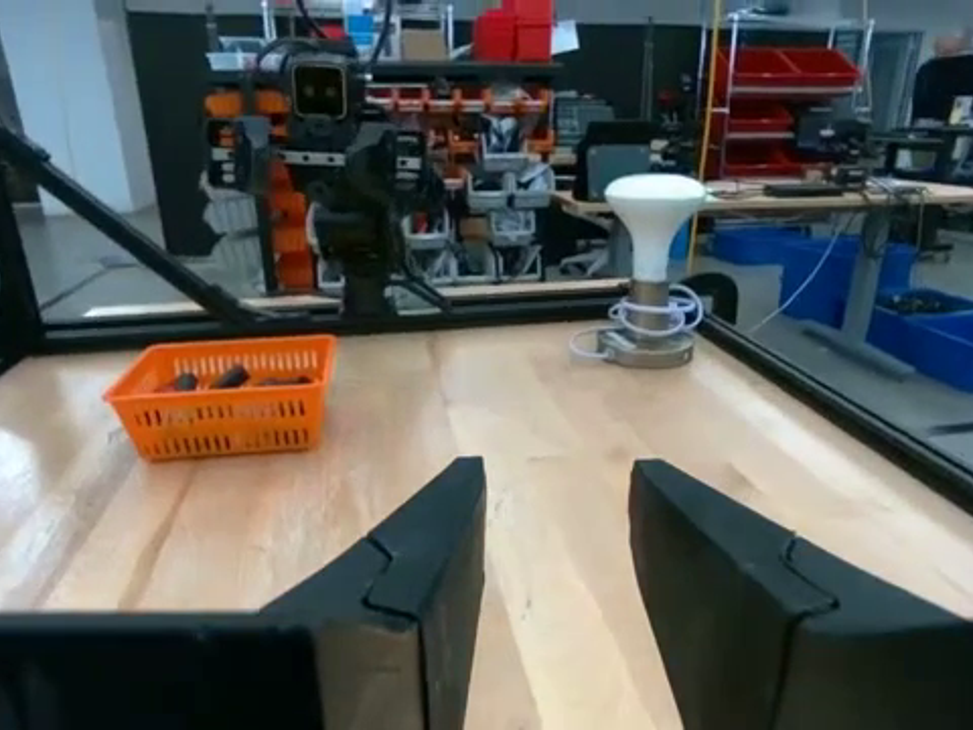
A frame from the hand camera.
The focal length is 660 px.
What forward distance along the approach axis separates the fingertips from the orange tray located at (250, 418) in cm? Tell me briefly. That'd be 32.6 cm.
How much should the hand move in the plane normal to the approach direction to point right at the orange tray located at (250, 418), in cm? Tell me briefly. It's 18.2 cm left and 14.3 cm down.
